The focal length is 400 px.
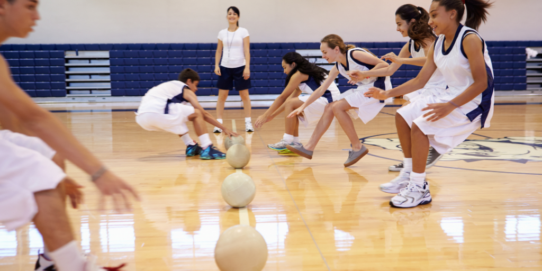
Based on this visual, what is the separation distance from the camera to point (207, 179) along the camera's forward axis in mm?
3139

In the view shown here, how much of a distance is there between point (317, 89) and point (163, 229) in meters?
2.24

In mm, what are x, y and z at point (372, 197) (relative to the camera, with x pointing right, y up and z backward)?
(667, -406, -2617)

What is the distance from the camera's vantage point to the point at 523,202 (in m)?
2.41

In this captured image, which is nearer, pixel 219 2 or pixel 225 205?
pixel 225 205

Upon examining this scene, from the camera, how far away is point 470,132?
2.46 m

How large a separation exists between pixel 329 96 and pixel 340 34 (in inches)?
308

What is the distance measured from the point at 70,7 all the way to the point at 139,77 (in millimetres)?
2659

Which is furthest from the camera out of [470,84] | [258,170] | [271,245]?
[258,170]

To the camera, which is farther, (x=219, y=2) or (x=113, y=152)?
(x=219, y=2)

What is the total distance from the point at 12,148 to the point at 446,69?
2.29 meters

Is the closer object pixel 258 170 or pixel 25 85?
pixel 258 170

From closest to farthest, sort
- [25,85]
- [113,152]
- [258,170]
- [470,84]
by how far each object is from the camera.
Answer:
[470,84]
[258,170]
[113,152]
[25,85]

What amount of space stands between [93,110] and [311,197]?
8266 mm

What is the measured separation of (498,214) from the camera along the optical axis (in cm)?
220

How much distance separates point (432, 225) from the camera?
206 centimetres

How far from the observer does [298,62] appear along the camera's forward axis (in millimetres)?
4363

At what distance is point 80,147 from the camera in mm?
1113

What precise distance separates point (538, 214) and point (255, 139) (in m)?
3.51

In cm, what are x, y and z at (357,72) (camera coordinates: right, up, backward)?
(67, 49, -312)

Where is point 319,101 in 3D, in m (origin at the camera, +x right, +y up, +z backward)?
(0.51, 0.36, -4.23)

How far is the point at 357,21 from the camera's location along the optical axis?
38.4ft

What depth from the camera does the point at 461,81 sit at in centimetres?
242
